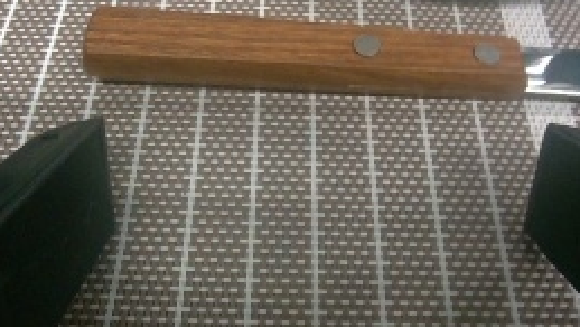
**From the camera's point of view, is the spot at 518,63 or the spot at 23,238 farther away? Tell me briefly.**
The more distant is the spot at 518,63.

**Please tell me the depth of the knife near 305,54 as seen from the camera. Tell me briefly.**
10.5 centimetres, roughly.

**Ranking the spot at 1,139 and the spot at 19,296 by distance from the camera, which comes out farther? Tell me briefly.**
The spot at 1,139 lies farther out.

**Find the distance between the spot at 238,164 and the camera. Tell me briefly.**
Its depth is about 10.6 centimetres.

